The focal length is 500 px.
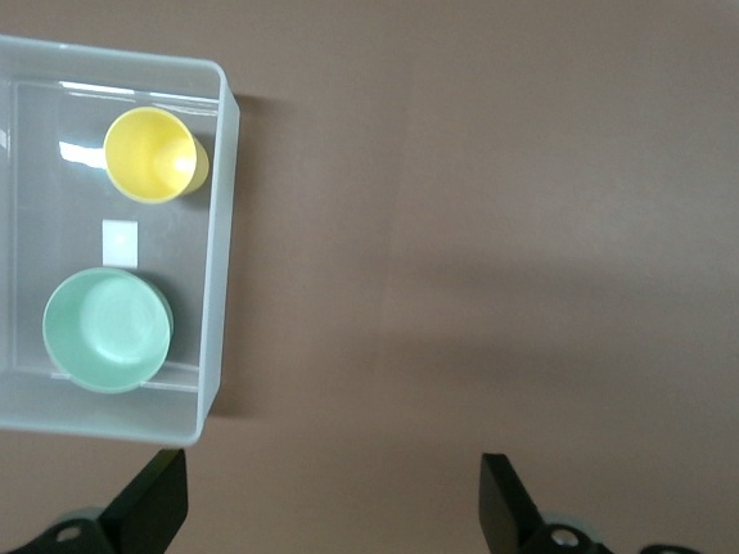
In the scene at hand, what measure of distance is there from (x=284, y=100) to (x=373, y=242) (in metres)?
0.165

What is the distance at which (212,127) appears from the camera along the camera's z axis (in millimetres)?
496

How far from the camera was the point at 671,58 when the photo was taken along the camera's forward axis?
0.510 meters

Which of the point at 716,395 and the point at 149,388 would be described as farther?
the point at 716,395

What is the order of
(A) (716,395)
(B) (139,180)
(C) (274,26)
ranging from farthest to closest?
(A) (716,395), (C) (274,26), (B) (139,180)

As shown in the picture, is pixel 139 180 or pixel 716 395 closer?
pixel 139 180

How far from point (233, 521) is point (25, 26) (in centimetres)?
54.7

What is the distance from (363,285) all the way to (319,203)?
0.095m

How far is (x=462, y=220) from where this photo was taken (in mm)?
518

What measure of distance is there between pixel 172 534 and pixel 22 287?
483 millimetres

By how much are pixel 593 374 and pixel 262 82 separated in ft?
1.523

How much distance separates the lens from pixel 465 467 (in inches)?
21.71

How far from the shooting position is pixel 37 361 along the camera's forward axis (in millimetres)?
517

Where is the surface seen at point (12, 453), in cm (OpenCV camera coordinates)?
(-38.7, 19.1, 52.6)

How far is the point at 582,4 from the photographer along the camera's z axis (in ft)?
1.637

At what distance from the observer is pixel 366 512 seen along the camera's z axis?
0.553 m

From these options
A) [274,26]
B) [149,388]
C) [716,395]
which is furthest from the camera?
[716,395]

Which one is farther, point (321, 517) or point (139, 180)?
point (321, 517)

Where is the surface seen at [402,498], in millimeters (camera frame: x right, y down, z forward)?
(38, 249, 553)

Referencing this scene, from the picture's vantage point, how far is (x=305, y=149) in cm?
50.2

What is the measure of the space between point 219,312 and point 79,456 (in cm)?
23.9

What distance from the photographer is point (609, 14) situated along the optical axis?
50.2 centimetres

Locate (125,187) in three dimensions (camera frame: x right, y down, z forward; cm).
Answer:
(-20.9, -7.7, 42.5)
